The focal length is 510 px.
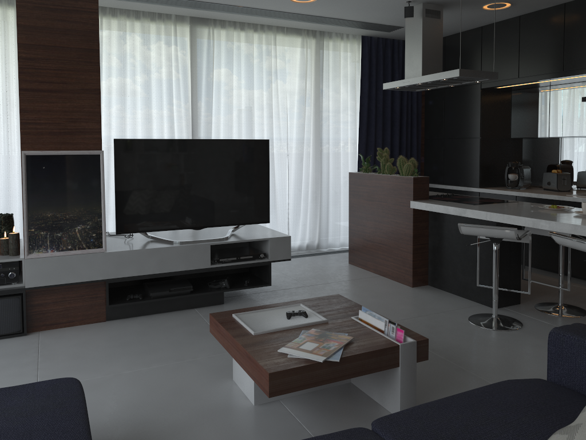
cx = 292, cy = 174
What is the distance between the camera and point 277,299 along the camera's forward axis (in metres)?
4.08

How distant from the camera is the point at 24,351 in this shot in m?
3.05

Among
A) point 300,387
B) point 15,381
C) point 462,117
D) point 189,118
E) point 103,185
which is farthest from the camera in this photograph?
point 462,117

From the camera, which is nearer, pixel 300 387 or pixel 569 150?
pixel 300 387

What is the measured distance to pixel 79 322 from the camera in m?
3.49

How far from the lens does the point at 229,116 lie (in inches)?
213

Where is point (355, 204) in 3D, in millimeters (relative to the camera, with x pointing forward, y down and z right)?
(5175, 301, 641)

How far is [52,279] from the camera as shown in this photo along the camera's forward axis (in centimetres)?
335

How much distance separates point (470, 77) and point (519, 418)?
3.12 m

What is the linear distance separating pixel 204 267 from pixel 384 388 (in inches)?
72.3

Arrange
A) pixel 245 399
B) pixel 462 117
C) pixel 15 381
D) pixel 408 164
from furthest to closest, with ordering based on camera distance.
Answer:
pixel 462 117, pixel 408 164, pixel 15 381, pixel 245 399

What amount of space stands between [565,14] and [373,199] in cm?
246

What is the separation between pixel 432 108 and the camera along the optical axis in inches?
249

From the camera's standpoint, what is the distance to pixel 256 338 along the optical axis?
233 centimetres

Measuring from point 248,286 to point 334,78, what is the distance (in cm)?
297

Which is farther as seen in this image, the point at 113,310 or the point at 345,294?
the point at 345,294

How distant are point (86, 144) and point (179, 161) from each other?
70 cm

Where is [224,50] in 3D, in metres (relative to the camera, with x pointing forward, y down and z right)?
(5.42, -1.34, -0.73)

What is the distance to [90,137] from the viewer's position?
3.46 meters

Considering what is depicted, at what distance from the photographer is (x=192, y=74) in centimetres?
525

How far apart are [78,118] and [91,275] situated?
3.53ft

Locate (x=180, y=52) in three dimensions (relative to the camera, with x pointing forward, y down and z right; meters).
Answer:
(5.22, -1.26, -1.16)

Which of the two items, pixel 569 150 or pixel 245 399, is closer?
pixel 245 399
